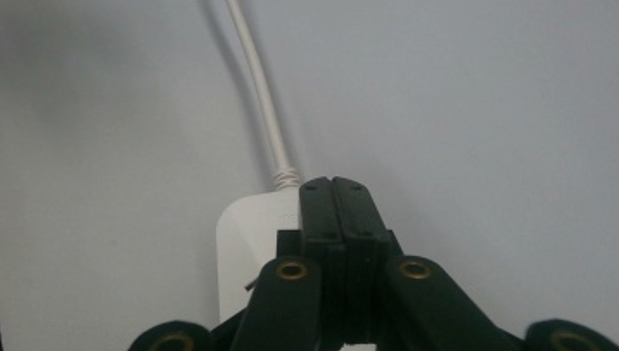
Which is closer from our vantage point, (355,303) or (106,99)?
(355,303)

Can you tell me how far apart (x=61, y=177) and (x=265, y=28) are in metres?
0.162

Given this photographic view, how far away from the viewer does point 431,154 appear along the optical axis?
0.219 meters

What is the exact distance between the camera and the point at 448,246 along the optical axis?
0.192 m

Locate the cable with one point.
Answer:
(258,89)

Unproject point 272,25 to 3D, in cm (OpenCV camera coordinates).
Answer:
(-2.7, -10.6, 26.7)

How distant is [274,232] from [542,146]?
170 mm

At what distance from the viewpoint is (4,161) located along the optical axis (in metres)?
0.203

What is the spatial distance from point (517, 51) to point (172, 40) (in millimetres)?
237

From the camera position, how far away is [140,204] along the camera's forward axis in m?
0.194

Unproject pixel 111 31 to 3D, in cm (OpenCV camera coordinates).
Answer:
(-13.8, -10.0, 25.7)

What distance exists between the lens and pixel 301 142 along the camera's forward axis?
0.219 m

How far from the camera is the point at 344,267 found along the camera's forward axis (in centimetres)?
7.2

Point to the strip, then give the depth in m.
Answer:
(239, 255), 0.153 m

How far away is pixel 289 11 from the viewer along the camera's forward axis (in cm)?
27.5

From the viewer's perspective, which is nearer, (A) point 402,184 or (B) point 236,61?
(A) point 402,184

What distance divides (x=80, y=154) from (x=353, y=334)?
0.648 ft

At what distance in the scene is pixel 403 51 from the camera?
259 millimetres
